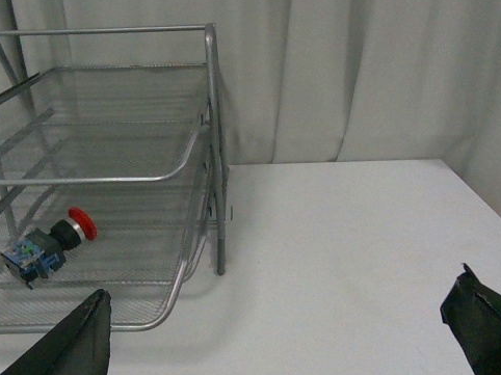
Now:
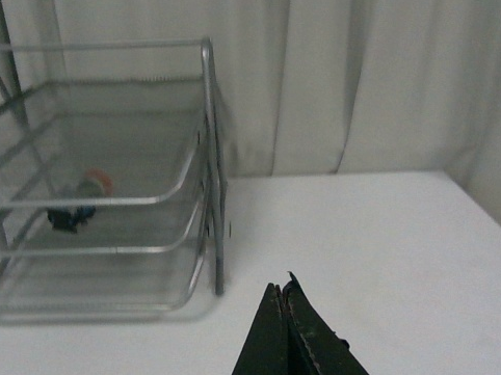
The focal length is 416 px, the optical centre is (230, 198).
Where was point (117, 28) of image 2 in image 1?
[123, 15]
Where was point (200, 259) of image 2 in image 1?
[201, 240]
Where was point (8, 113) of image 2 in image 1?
[16, 97]
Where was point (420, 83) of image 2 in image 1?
[419, 72]
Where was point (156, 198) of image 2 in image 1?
[160, 177]
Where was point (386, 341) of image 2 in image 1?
[381, 317]
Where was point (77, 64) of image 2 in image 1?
[83, 51]
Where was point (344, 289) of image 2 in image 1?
[342, 269]
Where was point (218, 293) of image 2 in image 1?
[220, 272]
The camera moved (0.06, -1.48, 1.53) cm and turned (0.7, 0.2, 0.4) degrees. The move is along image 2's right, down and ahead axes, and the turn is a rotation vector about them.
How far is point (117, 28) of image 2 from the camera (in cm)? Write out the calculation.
Match in image 1: (123, 15)
Lens distortion: small
Without the rotation = (123, 15) rotated by (-0.7, -0.2, -0.4) degrees = (121, 22)
Parallax in y = 22 - 28 = -6 px, too small to triangulate
Estimated depth ≈ 58.2 cm
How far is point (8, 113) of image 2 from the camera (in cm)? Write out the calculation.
Match in image 1: (16, 97)
Lens distortion: small
Without the rotation = (16, 97) rotated by (-0.7, -0.2, -0.4) degrees = (14, 104)
Parallax in y = 104 - 113 = -9 px, too small to triangulate
Estimated depth ≈ 52.6 cm
